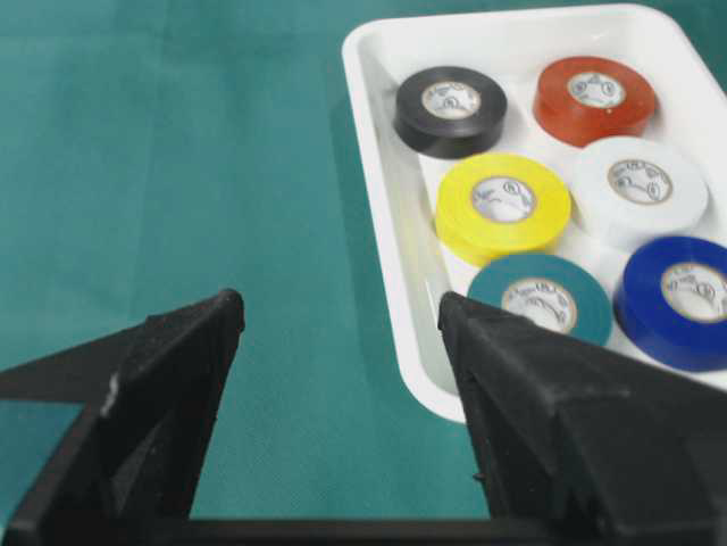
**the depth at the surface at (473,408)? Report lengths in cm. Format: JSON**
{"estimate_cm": 13.5}

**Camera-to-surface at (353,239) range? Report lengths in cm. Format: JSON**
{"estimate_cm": 42.1}

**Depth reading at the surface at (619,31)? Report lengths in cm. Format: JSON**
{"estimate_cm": 49.8}

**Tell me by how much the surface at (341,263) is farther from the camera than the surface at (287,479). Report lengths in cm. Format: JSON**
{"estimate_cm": 7.6}

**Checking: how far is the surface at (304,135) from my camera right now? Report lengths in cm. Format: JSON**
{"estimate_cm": 47.5}

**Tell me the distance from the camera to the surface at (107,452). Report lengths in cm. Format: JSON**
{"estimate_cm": 8.8}

